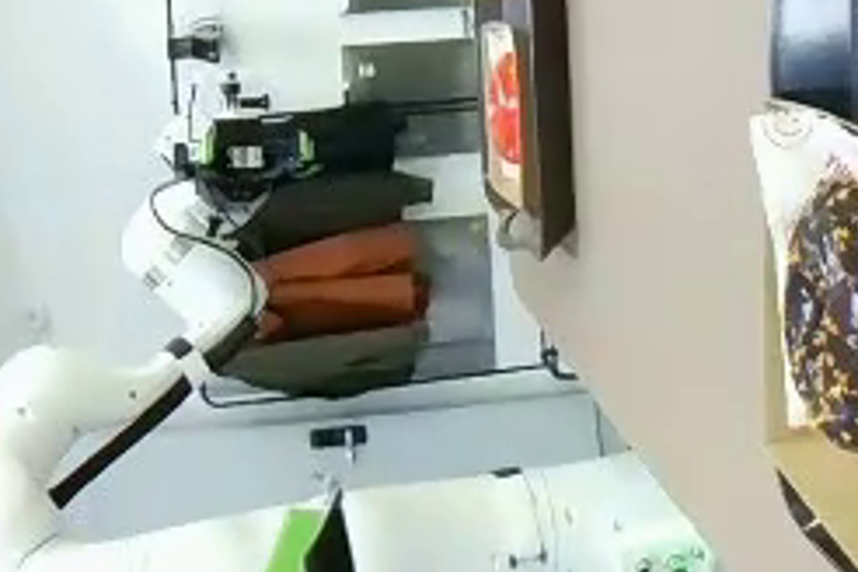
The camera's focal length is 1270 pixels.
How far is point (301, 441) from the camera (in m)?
4.346
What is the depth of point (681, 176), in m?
0.699
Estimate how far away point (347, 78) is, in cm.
416.0
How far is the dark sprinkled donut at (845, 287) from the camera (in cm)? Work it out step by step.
Physical span ~ 9.3 cm
Opposite edges: (844, 172), (844, 444)
Span in pixels = 444 - 172 = 272 px
Distance = focal length * physical span / span in pixels = 1270 * 9.3 / 272 = 43.4 cm
